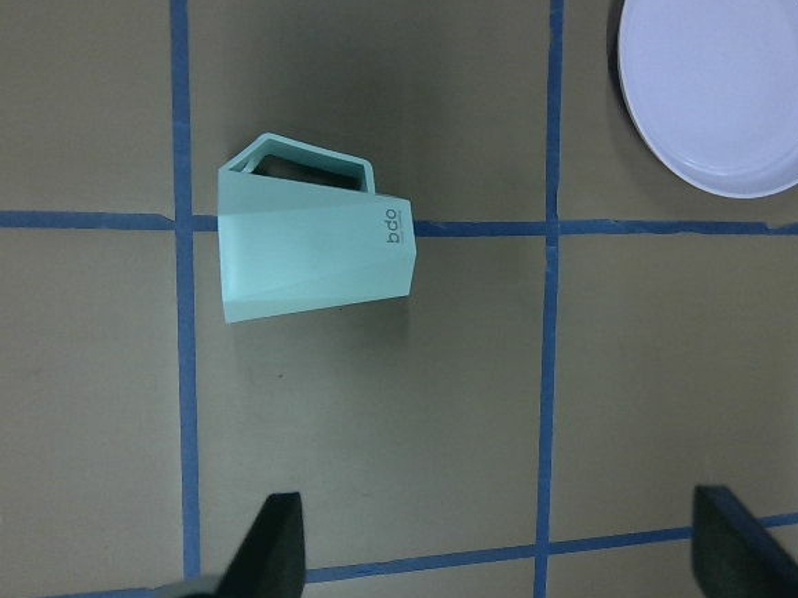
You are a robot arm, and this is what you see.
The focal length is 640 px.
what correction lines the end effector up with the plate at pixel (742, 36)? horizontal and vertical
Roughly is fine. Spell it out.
Two hundred one millimetres to the right, one hundred ninety-four millimetres up
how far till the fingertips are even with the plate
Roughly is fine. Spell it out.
Three hundred twenty-nine millimetres
